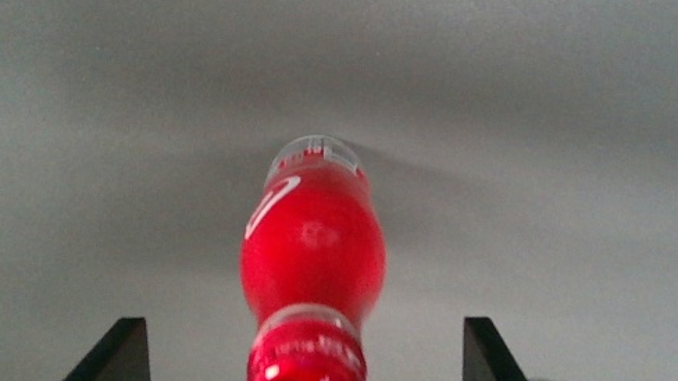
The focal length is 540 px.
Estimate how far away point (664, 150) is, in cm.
29.3
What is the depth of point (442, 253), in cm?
30.0
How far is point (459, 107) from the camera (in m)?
0.285
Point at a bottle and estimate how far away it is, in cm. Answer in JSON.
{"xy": [313, 253], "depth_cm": 16.5}
